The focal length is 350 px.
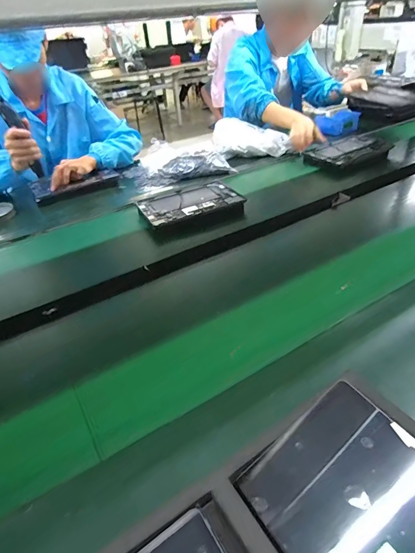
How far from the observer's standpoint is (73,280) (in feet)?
3.027

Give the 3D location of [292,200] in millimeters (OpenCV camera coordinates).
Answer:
(282, -252, 1167)

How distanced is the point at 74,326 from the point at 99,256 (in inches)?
11.63

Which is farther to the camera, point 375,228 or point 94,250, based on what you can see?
point 375,228

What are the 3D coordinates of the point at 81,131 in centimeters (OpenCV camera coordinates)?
(-41.0, -47.3, 114.4)

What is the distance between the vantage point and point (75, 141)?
44.80 inches

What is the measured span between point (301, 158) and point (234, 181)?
0.722 ft

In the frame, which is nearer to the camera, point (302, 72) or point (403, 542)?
point (403, 542)

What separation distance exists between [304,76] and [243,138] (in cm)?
60.7

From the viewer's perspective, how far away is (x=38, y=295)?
87.8cm

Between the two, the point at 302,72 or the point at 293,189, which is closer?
the point at 293,189

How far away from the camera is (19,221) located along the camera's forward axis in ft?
3.571

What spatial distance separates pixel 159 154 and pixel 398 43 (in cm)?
132.7

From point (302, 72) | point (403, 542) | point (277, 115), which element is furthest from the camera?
point (302, 72)

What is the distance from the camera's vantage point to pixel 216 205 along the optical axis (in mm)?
865

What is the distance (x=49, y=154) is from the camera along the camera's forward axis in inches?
43.49

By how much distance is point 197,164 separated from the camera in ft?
3.488

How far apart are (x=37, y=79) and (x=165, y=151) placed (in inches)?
16.49

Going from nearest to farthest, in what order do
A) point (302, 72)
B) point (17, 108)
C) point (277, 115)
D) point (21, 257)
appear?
point (21, 257) < point (17, 108) < point (277, 115) < point (302, 72)

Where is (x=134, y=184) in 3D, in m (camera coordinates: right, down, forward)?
(-0.219, -0.274, 1.049)

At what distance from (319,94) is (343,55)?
579mm

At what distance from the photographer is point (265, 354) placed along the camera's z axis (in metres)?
0.922

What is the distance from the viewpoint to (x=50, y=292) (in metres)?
0.895
